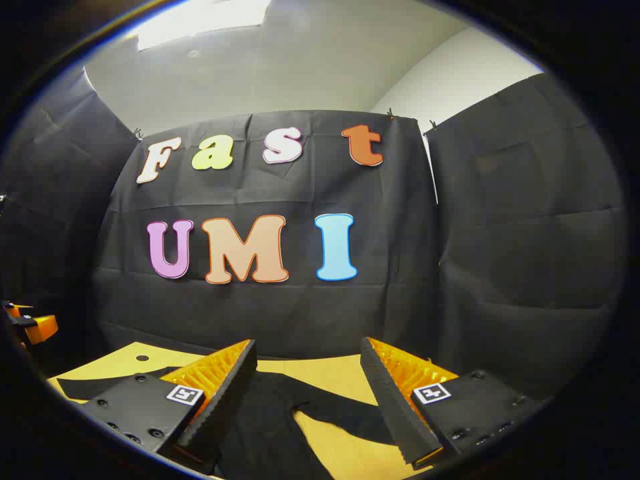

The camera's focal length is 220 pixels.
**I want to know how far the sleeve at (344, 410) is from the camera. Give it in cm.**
35

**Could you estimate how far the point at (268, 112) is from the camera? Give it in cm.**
108

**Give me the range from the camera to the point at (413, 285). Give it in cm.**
86

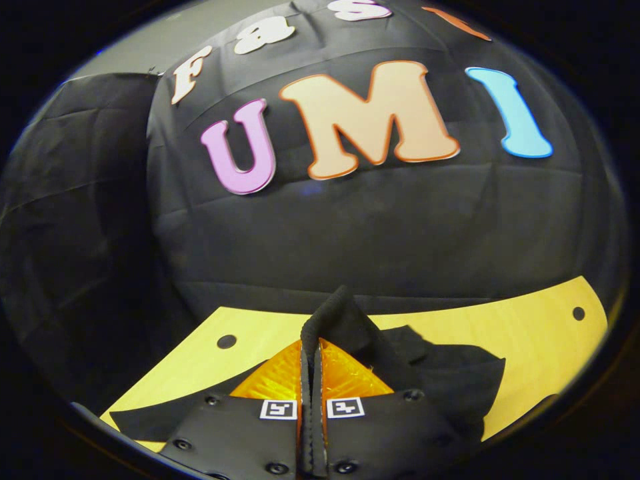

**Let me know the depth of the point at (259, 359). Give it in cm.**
34

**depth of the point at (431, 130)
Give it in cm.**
38

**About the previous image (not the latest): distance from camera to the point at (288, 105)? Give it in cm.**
207

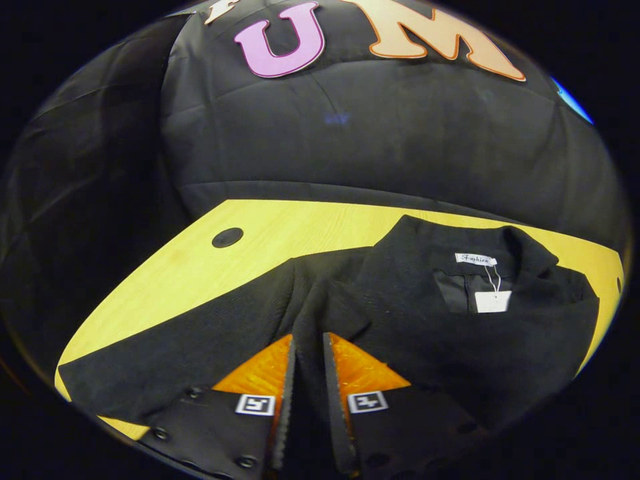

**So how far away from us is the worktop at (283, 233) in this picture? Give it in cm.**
28

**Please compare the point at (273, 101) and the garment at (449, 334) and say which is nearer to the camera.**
garment at (449, 334)

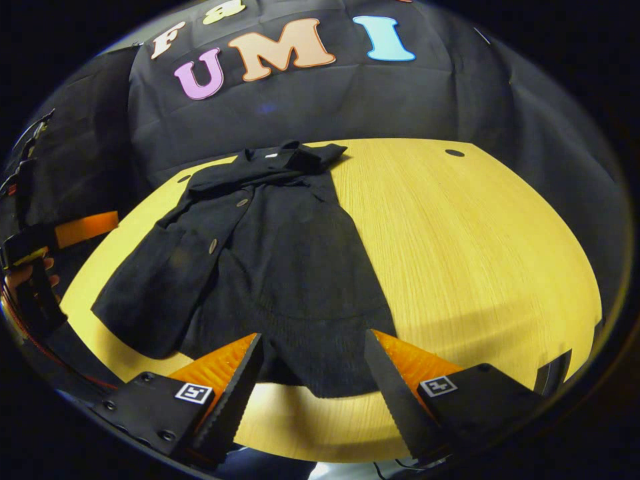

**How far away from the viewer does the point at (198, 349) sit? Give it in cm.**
15

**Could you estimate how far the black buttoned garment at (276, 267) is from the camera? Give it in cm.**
22

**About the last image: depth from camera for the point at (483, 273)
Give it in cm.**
17

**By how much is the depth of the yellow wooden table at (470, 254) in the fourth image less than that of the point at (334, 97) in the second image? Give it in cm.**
22

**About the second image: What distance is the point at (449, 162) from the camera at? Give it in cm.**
39

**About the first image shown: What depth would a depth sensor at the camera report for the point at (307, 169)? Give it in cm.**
97

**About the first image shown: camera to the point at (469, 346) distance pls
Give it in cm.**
68

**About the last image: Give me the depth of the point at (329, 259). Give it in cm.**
22

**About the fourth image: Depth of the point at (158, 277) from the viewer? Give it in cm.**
22

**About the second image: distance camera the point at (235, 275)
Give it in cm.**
73

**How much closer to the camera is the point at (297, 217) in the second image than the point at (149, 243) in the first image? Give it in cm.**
26

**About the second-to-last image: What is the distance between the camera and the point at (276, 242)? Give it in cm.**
26

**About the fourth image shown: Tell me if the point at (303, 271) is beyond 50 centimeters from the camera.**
no

